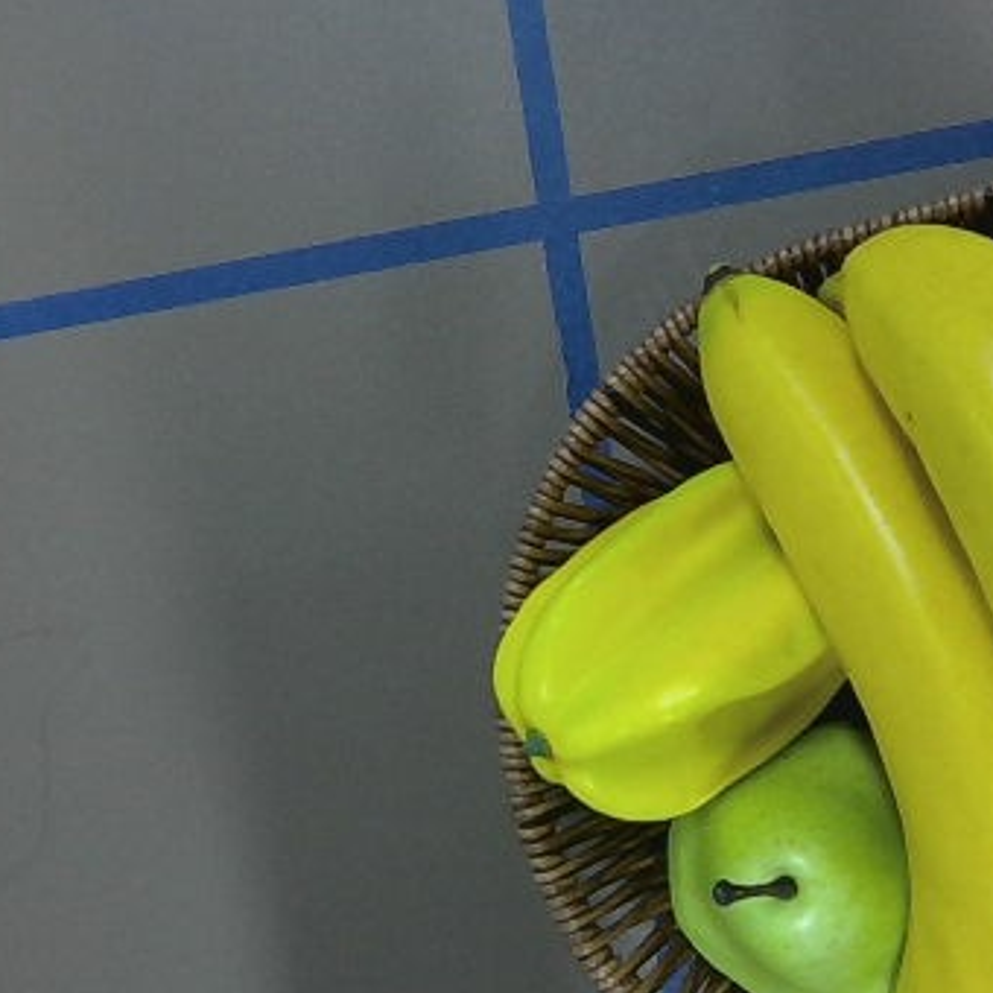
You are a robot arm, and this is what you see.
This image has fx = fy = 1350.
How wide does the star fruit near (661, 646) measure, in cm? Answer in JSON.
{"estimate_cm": 7}

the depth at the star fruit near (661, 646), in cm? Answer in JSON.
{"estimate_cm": 29}

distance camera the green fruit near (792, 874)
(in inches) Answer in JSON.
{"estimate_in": 11}

